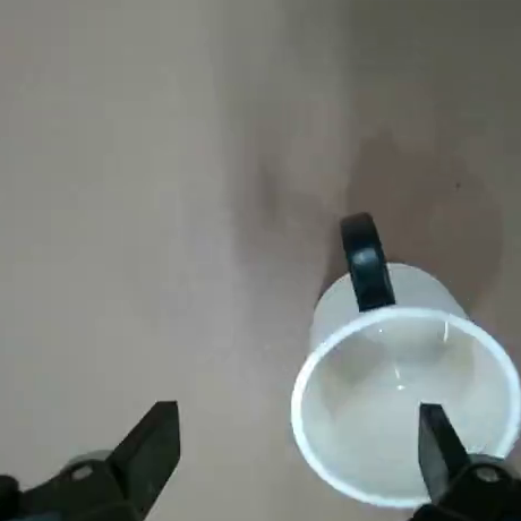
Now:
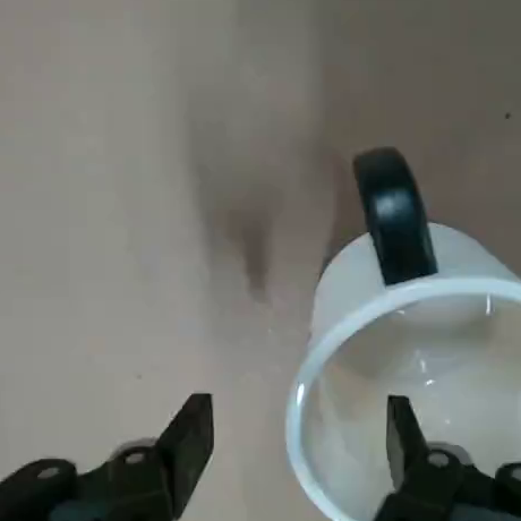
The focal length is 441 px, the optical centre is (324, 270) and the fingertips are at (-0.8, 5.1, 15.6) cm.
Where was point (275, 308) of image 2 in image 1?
[284, 323]
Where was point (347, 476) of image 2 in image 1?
[339, 454]
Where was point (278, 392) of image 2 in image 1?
[282, 388]
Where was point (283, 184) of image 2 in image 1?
[292, 231]
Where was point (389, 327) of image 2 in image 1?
[371, 342]
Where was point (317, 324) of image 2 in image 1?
[313, 337]
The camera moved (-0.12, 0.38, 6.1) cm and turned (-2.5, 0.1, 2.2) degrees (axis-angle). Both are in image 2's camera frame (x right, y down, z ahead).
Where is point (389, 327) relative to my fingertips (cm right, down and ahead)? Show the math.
In image 1: (371, 342)
Lens distortion: small, but the parallax is too slight for a reliable depth
Depth by eye ≈ 20.9 cm
Right of the camera = (x − centre x) × depth / focal length = (389 − 324) × 20.9 / 441 = 3.1 cm
Down from the camera = (y − centre y) × depth / focal length = (327 − 270) × 20.9 / 441 = 2.7 cm
Offset = (right, down, depth) − fingertips = (3.1, 2.7, 20.9) − (-0.8, 5.1, 15.6) = (3.9, -2.4, 5.3) cm
Between the fingers? no
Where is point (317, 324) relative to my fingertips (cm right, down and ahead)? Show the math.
In image 1: (313, 337)
Lens distortion: small
Without the rotation = (313, 337) rotated by (2.5, -0.1, -2.2) degrees = (314, 318)
Parallax in y = 318 − 324 = -6 px, too small to triangulate
Depth by eye ≈ 14.1 cm
Right of the camera = (x − centre x) × depth / focal length = (317 − 324) × 14.1 / 441 = -0.2 cm
Down from the camera = (y − centre y) × depth / focal length = (324 − 270) × 14.1 / 441 = 1.7 cm
Offset = (right, down, depth) − fingertips = (-0.2, 1.7, 14.1) − (-0.8, 5.1, 15.6) = (0.6, -3.4, -1.5) cm
Between the fingers? no
